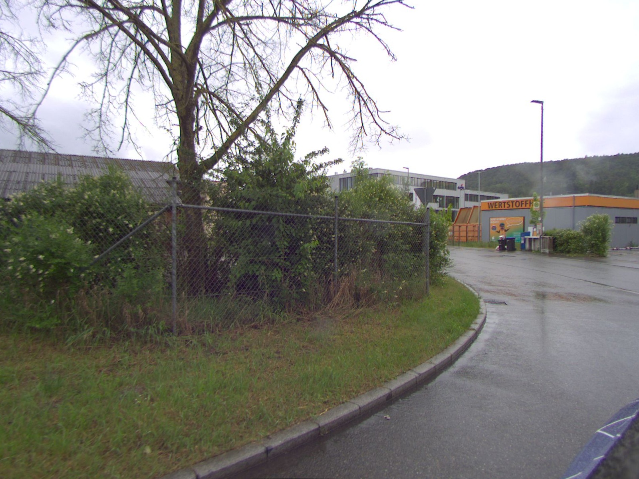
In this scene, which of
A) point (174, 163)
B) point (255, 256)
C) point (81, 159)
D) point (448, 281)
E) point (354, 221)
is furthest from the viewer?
point (81, 159)

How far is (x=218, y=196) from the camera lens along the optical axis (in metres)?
7.25

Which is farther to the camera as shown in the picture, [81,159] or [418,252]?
[81,159]

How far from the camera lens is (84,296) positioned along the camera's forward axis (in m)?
5.41

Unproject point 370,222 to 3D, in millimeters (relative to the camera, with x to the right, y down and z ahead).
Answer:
(1136, -376, 9015)

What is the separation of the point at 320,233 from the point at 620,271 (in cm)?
1457

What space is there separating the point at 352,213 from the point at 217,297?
2865mm

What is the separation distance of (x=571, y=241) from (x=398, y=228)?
2204 centimetres

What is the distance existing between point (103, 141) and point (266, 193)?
12.6ft

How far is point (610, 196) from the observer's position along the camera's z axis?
1485 inches

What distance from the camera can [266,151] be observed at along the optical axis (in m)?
7.53

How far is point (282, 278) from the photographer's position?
22.9 ft

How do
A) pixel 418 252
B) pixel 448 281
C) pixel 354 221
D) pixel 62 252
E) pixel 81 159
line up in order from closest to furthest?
pixel 62 252
pixel 354 221
pixel 418 252
pixel 448 281
pixel 81 159

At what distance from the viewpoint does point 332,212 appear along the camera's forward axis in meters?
7.32

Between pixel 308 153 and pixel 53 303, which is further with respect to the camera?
pixel 308 153

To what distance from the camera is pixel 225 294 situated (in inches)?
250

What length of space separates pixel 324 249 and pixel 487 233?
40823 millimetres

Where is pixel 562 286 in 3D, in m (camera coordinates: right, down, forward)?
(7.18, 1.34, 12.31)

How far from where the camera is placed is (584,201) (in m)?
36.3

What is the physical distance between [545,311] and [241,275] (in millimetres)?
6210

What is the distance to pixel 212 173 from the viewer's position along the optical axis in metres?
6.79

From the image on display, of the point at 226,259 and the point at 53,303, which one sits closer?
the point at 53,303

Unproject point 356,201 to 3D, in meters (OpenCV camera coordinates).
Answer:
(0.77, -0.76, 8.37)
